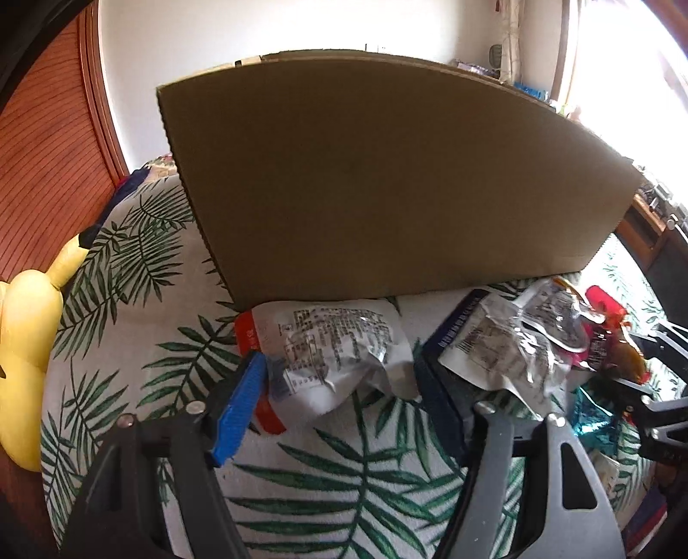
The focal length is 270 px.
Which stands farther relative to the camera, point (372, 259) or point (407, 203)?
point (372, 259)

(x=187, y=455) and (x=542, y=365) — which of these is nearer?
(x=187, y=455)

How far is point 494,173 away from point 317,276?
0.307 ft

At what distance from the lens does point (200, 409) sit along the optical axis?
6.9cm

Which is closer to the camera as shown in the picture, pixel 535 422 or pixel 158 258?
pixel 535 422

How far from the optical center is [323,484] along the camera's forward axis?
0.091 m

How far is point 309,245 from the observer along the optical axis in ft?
0.361

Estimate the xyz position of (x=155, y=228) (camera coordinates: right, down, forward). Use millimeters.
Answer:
(-171, -52, 194)

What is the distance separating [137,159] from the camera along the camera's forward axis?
4.527 ft

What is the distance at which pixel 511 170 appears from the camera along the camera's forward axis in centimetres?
8.6

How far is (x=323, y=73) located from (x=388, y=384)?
11.7 centimetres

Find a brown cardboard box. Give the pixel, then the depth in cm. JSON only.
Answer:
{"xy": [387, 181], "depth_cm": 8.8}

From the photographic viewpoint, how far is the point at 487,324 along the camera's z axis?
13.1cm

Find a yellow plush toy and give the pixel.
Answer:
[26,344]

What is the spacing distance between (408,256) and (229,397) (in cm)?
9.9

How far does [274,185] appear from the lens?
3.27 inches

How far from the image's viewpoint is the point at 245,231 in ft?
0.321

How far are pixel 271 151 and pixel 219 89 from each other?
27mm

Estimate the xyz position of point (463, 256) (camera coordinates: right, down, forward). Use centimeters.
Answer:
(6.6, -1.6, 13.2)
